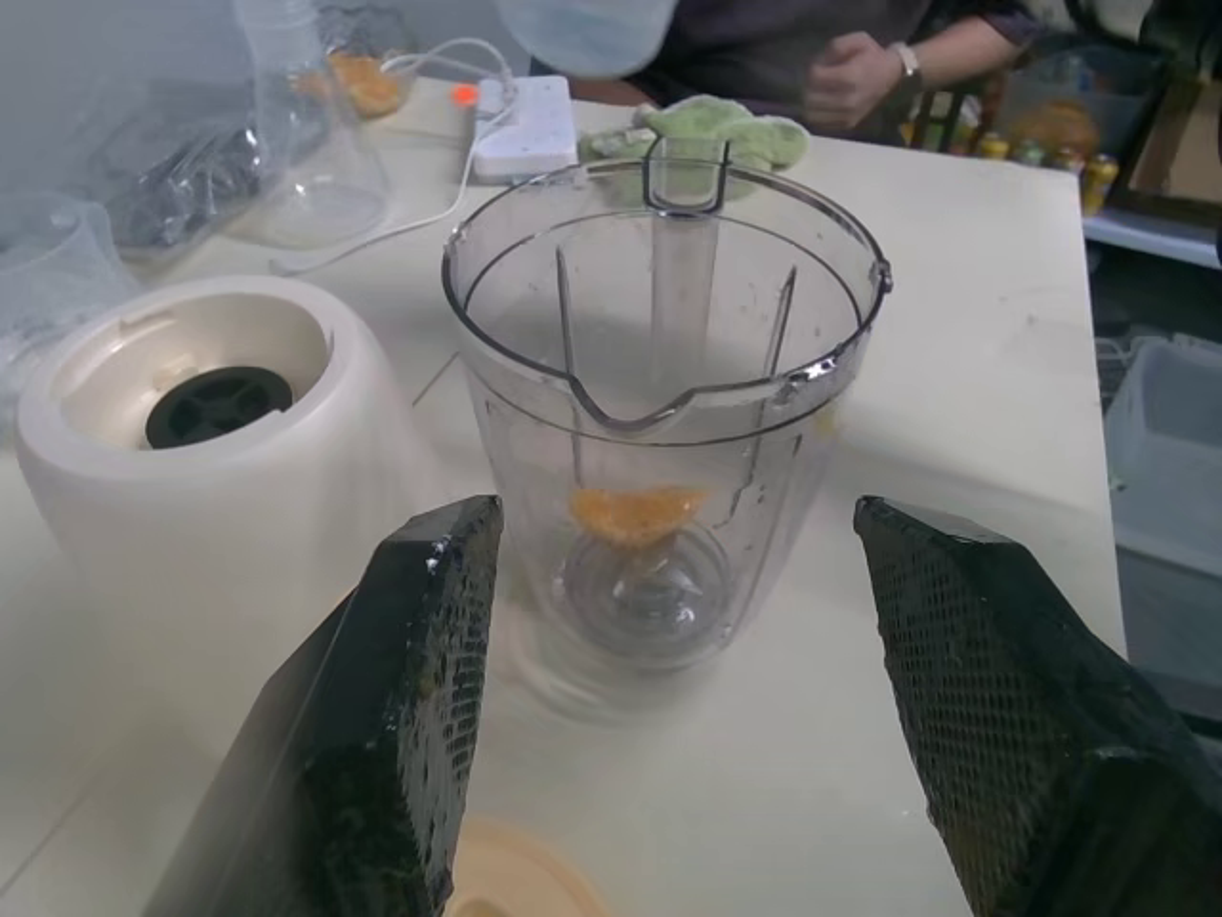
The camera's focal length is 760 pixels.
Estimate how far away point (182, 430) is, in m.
0.24
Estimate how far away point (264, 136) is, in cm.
52.8
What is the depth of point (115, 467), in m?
0.21
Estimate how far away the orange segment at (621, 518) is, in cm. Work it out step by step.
Actual size ~ 3.4 cm
Opposite edges: (577, 520), (694, 517)
Apparent size = sqrt((694 - 577)**2 + (520 - 517)**2) = 117 px
Distance from the camera = focal length * actual size / apparent size = 760 * 3.4 / 117 = 22.1 cm
